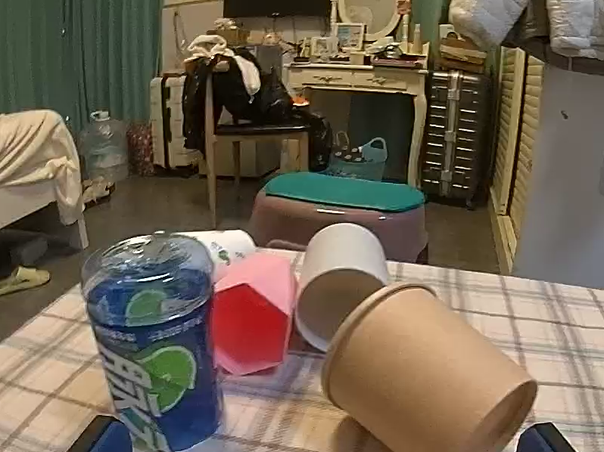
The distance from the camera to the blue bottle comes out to 20.6 cm.
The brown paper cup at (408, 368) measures 7.3 cm across.
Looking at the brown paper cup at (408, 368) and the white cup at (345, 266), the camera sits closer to the brown paper cup.
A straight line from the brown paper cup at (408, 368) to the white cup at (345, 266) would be 11.1 cm long.
